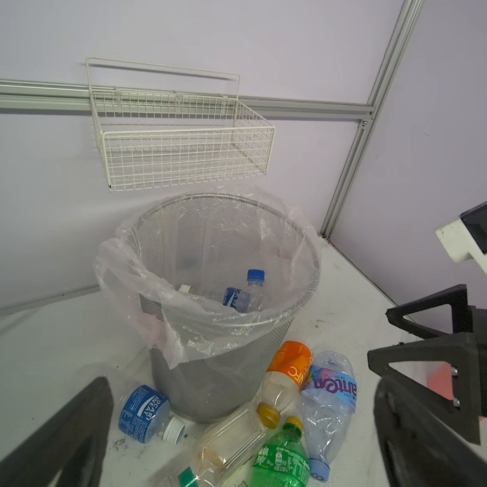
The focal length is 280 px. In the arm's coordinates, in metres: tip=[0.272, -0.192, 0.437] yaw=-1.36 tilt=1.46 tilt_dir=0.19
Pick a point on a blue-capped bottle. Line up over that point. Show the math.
Blue-capped bottle: pixel (245, 292)
Where the gripper would land: below the image
Gap right in the image: about 0.050 m
Gap up in the image: about 0.325 m
Image right, in the arm's axes = (cos(yaw), sin(yaw)) = (cos(-1.36), sin(-1.36)) = (0.209, -0.978)
Image up, in the arm's axes = (-sin(yaw), cos(yaw)) = (0.978, 0.209)
Move = gap right * image right + gap up * image up = 0.050 * (0.209, -0.978) + 0.325 * (0.978, 0.209) = (0.328, 0.019) m
Target = tip + move = (0.272, -0.192) + (0.328, 0.019) = (0.600, -0.173) m
Distance to move = sqrt(0.328^2 + 0.019^2) = 0.329 m
Lined up before moving (within 0.02 m)? 0.329 >= 0.02, so no
